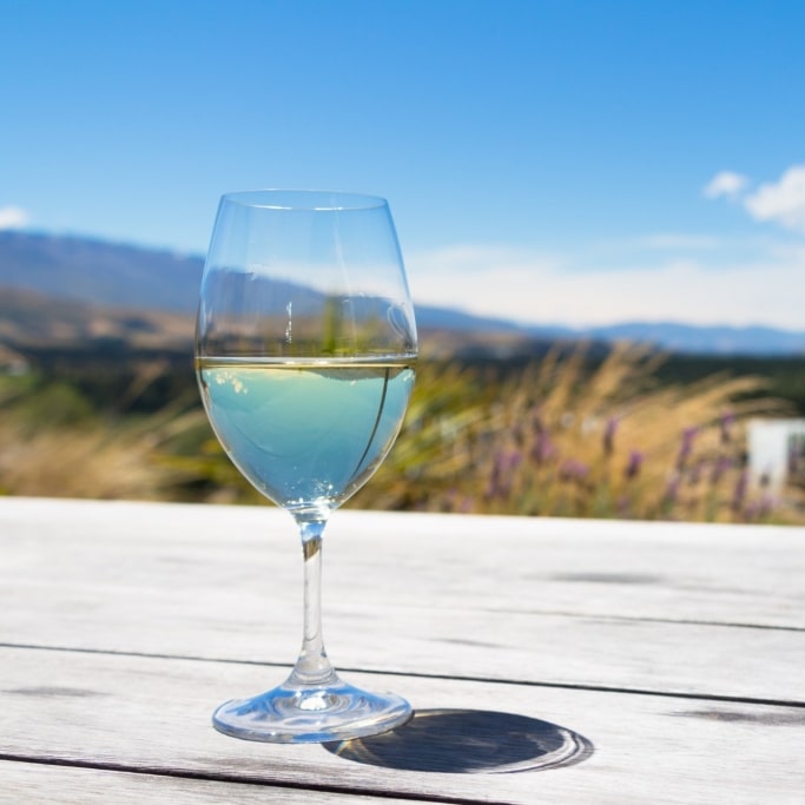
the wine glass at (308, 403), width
7.5 centimeters

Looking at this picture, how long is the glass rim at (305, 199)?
6.3 centimeters

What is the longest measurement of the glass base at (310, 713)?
7.2 centimeters

